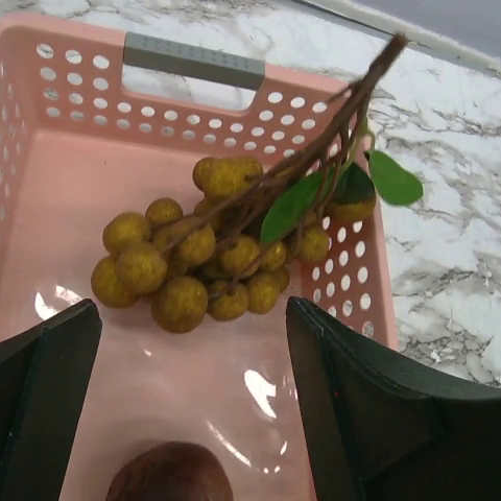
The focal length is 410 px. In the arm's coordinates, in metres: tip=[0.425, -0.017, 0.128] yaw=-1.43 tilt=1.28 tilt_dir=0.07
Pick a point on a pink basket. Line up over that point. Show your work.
Pink basket: pixel (60, 150)
Where the gripper would land: (155, 354)
Gap right in the image ≈ -0.071 m
Gap up in the image ≈ 0.130 m
Image right, in the arm's axes = (cos(yaw), sin(yaw)) = (cos(-1.43), sin(-1.43)) = (0.140, -0.990)
Image up, in the arm's axes = (-sin(yaw), cos(yaw)) = (0.990, 0.140)
Move = gap right × image right + gap up × image up = -0.071 × (0.140, -0.990) + 0.130 × (0.990, 0.140) = (0.119, 0.088) m
New position = tip + move = (0.425, -0.017) + (0.119, 0.088) = (0.544, 0.071) m
Length of the move = √(0.119² + 0.088²) = 0.148 m
Already lined up (within 0.02 m)? 0.148 ≥ 0.02, so no
